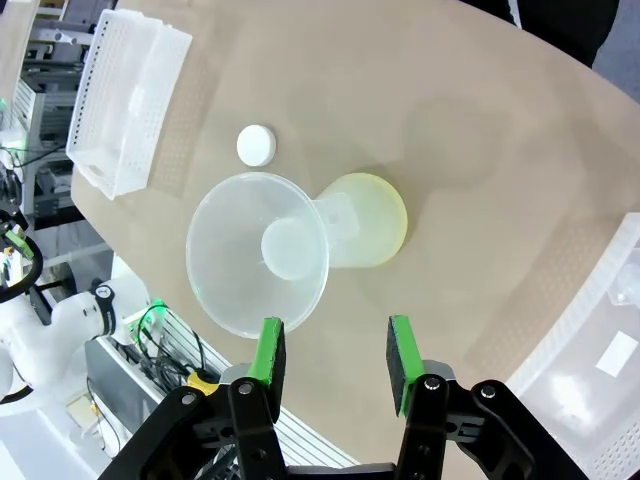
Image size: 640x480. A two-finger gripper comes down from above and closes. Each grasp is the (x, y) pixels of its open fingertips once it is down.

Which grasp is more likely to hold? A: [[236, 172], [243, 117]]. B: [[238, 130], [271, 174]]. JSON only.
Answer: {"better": "B", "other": "slips"}

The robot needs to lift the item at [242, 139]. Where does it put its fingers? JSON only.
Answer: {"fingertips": [[256, 175], [261, 117]]}

